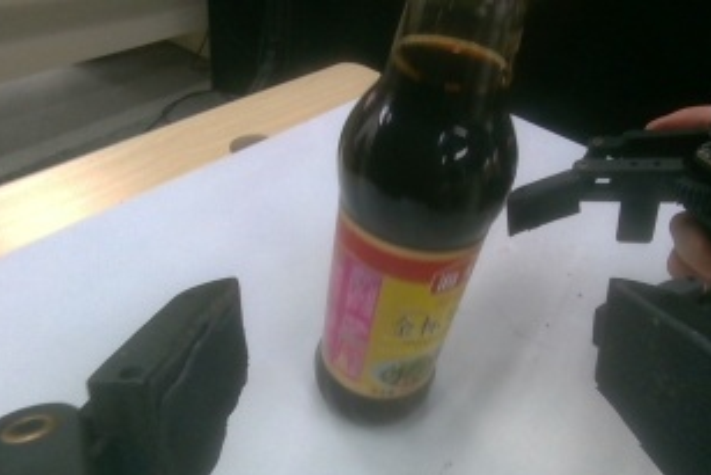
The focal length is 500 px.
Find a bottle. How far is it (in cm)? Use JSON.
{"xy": [429, 140], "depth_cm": 15.9}
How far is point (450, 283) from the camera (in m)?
0.196
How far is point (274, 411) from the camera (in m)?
0.271
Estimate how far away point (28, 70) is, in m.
1.298
